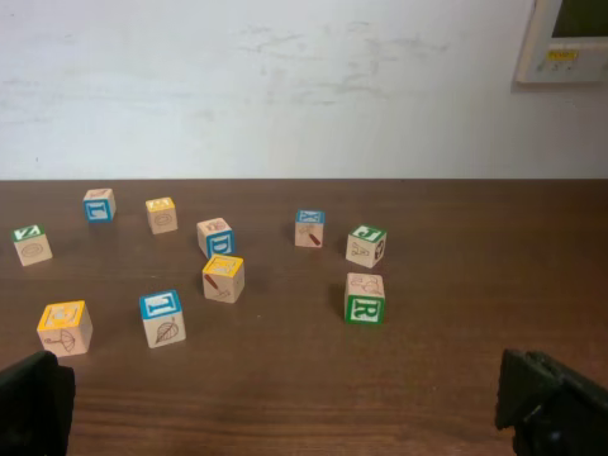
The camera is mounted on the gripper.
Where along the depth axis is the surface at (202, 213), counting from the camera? The surface at (202, 213) sits about 51.7 cm away.
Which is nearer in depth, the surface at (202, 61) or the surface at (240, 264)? The surface at (240, 264) is nearer the lens.
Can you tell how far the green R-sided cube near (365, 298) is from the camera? Somewhere near 34.1 cm.
